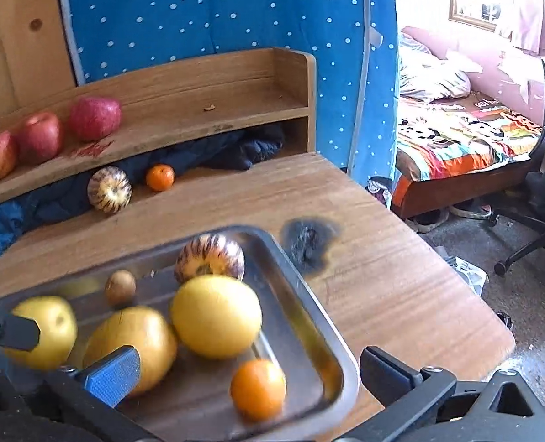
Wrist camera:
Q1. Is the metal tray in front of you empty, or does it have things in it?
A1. The metal tray has several round, fruit-like items in it.

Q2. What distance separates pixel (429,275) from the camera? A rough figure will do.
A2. 276 mm

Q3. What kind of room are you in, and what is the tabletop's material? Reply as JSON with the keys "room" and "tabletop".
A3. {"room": "lived-in room with a bed", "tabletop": "wood"}

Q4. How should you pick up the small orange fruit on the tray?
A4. Close your gripper gently around its sides and lift with light force so you don't squash it.

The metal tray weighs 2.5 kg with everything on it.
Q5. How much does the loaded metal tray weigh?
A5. 2.5 kg

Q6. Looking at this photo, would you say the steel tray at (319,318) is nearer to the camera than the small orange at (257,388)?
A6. No

